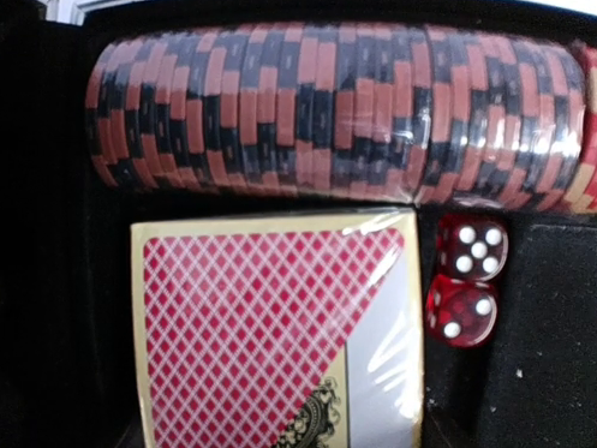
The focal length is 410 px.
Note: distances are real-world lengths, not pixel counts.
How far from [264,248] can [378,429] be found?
46 mm

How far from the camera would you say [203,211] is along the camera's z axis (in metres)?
0.10

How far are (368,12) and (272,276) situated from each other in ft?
0.20

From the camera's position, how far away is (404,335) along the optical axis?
8.2cm

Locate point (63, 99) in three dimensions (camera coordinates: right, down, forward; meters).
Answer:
(-0.053, -0.028, 0.080)

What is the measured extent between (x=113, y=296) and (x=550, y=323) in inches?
4.84

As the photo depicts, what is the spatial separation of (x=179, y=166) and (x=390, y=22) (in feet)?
0.18

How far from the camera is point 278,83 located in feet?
0.23

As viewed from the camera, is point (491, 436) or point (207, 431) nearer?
point (207, 431)

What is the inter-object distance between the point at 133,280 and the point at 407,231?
59 millimetres

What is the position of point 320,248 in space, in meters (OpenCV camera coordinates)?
(0.004, 0.005, 0.084)

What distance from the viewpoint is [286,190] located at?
0.08m

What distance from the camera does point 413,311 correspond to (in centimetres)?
8.3

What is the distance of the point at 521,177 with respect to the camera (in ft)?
0.23

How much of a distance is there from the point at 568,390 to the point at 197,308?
0.12m

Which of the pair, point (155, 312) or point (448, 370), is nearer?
point (155, 312)

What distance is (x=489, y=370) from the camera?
0.350ft

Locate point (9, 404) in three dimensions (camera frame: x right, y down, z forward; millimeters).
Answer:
(-76, 48, 82)

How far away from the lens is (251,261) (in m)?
0.08

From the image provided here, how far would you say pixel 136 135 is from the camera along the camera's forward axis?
7.6 cm

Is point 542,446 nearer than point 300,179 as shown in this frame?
No
